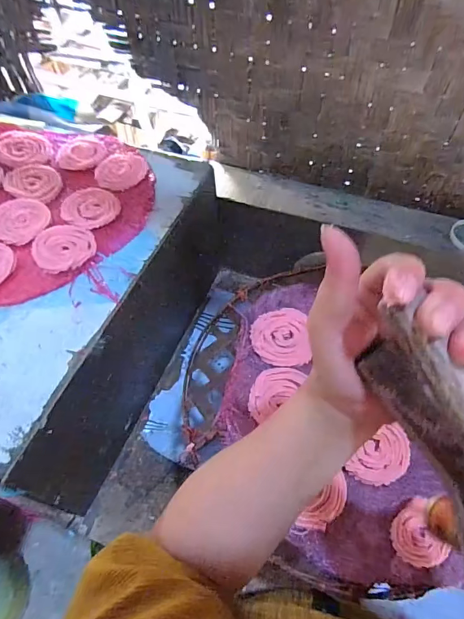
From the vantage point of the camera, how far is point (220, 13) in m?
0.677

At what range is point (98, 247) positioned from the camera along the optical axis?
0.545 meters

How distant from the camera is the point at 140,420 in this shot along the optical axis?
63.6 cm

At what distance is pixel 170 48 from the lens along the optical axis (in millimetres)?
761

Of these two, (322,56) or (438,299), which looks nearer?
(438,299)

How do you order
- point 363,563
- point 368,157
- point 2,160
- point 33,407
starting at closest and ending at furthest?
1. point 363,563
2. point 33,407
3. point 2,160
4. point 368,157

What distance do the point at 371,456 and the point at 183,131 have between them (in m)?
0.861

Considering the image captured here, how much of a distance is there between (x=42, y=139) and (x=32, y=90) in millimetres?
396

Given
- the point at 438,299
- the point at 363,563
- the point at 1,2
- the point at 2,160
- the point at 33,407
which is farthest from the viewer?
the point at 1,2

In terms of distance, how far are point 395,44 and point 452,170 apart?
0.242 m

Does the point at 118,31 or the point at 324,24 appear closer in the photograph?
the point at 324,24

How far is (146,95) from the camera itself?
37.55 inches

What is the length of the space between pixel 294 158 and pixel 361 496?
666mm

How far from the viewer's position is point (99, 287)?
500 mm

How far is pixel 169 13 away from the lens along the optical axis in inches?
28.19

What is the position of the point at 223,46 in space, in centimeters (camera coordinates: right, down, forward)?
(-1.2, -45.0, 71.6)

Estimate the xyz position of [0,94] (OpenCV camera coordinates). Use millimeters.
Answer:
(-538, -498, 991)

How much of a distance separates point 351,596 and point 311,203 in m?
0.677

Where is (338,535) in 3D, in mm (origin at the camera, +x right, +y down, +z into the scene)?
(103, 218, 349)

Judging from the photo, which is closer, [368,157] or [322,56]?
[322,56]

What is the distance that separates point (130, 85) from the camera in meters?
0.972

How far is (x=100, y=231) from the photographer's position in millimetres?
562

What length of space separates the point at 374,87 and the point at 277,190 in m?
0.253
